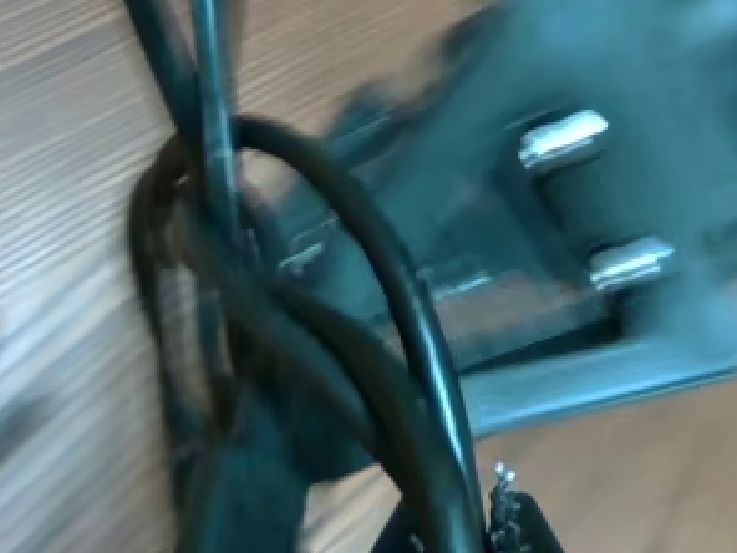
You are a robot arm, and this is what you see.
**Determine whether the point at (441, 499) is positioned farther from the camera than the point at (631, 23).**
no

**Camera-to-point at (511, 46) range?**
Maybe 11.0 cm.

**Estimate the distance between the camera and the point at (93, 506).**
35.2 cm.

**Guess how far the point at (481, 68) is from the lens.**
That's 11.2 cm.

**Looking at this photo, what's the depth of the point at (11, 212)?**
Maybe 38.1 cm.

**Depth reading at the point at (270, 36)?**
About 45.4 cm from the camera.

